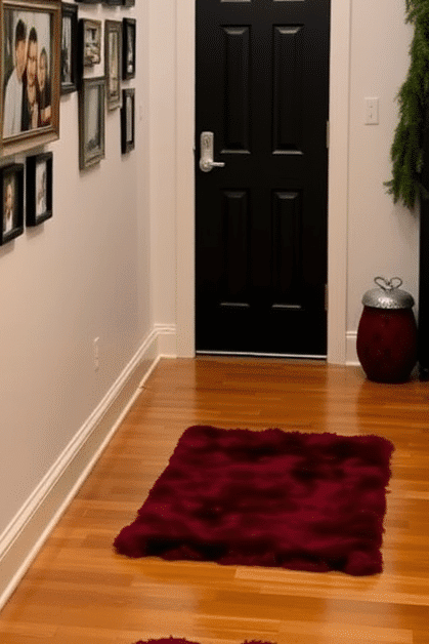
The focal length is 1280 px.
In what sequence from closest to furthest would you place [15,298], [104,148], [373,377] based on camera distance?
[15,298] → [104,148] → [373,377]

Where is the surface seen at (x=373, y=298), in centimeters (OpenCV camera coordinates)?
(68, -10, 559)

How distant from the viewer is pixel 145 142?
5.78 metres

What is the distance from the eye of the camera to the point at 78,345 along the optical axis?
4383mm

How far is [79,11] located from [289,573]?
6.40 feet

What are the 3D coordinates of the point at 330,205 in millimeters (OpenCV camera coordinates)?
(522, -526, 5813)

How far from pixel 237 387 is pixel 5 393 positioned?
220 centimetres

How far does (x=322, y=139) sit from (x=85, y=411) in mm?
1951

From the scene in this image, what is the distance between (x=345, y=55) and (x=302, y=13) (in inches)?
10.8

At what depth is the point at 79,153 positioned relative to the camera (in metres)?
4.30

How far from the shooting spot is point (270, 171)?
19.3 ft

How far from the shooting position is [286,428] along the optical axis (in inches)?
196

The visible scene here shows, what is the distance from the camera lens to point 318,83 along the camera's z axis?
5.75 metres

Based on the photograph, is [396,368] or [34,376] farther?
[396,368]

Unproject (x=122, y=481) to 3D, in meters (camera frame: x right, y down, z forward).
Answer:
(-0.31, 0.53, 4.39)

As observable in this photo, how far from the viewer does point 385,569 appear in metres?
3.71

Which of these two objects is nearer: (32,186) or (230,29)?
(32,186)

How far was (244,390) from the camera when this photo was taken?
18.1 feet

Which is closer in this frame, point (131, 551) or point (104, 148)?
point (131, 551)

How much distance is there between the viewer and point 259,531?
3.92 meters

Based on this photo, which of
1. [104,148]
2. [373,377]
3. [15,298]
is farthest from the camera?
[373,377]

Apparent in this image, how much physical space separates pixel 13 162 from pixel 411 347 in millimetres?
2619

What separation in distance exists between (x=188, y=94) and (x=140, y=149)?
1.26 feet
